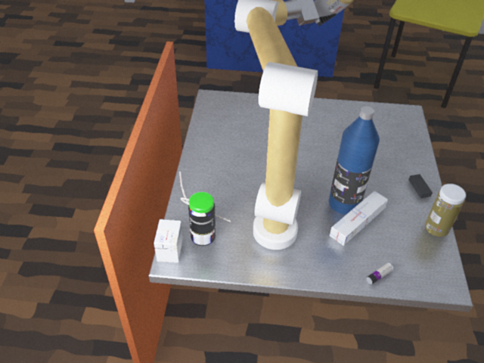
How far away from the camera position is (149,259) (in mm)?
1531

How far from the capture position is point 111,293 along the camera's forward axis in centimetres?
191.2

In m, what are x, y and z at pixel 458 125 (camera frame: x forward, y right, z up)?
(2.668, 1.143, 0.297)

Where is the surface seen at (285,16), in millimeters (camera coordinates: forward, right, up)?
(1284, 110, 420)

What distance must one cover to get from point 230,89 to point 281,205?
1786 mm

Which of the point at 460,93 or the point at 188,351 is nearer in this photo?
the point at 188,351

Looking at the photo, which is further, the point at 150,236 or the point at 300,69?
the point at 150,236

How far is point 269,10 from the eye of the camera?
122.8cm

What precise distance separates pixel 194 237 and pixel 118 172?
24.2cm

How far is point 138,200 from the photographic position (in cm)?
133.8

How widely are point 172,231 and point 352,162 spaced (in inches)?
17.99

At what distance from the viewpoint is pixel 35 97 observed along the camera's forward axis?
275.7 centimetres

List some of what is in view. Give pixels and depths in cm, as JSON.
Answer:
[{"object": "jar", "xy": [445, 209], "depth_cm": 121.9}]

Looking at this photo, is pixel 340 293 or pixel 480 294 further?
pixel 480 294

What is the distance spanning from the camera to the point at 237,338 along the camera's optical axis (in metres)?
1.794

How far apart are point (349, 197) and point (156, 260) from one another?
0.510m

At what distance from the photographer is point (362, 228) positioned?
1.303 meters

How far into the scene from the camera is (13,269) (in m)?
1.977
